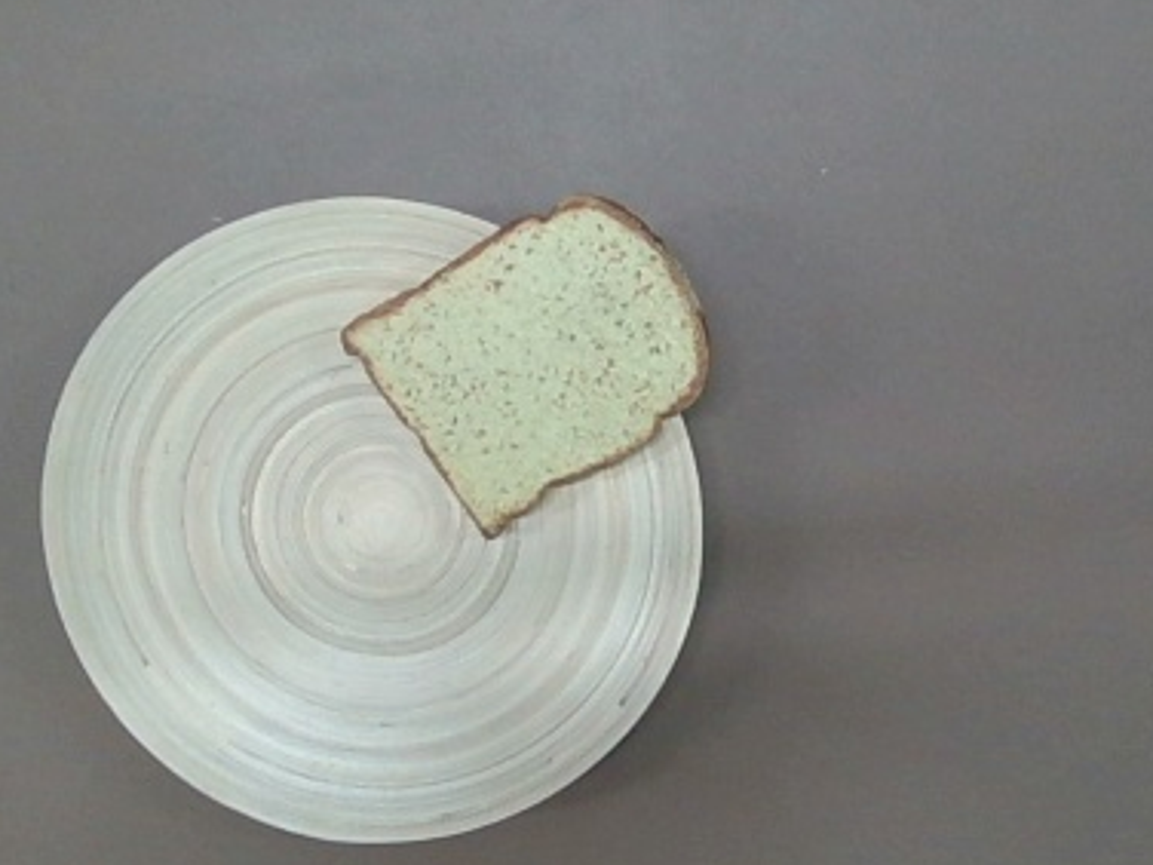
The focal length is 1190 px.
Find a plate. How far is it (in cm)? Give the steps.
Location: (289, 611)
Edges: (129, 292), (588, 766)
Span in the image = √((588 - 129)² + (766 - 292)²) = 660 px
Actual span ≈ 29.9 cm
Distance from the camera = focal length × actual span / span in the image = 1190 × 29.9 / 660 = 53.9 cm
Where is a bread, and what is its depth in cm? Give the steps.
Location: (550, 351)
Edges: (419, 431), (680, 270)
Span in the image = √((680 - 419)² + (431 - 270)²) = 307 px
Actual span ≈ 13.9 cm
Distance from the camera = focal length × actual span / span in the image = 1190 × 13.9 / 307 = 53.9 cm
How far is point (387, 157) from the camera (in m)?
0.55
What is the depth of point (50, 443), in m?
0.54
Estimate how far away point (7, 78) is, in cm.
54.0
